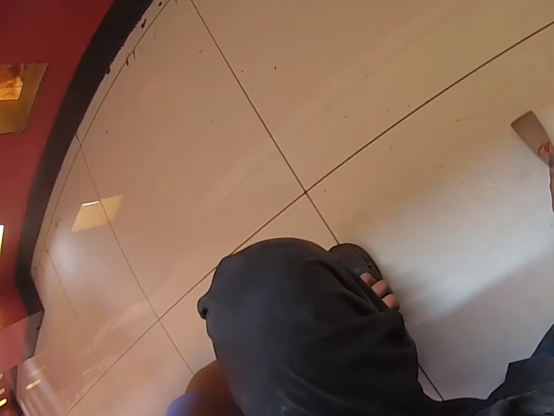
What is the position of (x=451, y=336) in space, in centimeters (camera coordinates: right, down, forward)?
(27.6, 21.1, 53.0)

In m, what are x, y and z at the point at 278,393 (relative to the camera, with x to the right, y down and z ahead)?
(-0.005, 0.131, 0.244)

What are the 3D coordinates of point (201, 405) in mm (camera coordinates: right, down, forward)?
(-88, 193, 336)

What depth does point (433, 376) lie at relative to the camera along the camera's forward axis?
0.563 metres

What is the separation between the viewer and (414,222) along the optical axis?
543 millimetres

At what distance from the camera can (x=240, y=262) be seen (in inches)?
10.93

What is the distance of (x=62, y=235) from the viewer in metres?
1.318

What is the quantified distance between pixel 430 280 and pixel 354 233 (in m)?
0.146

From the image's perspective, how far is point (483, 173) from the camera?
47.5 cm

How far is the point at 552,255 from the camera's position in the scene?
0.428 m

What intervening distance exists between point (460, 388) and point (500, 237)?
11.12 inches

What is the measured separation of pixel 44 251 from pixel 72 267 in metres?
0.180

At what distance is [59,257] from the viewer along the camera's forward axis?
4.551ft

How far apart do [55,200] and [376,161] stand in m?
1.245

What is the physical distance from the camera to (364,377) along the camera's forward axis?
0.256 meters

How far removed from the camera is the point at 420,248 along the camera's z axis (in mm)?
541

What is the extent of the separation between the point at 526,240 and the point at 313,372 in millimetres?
406
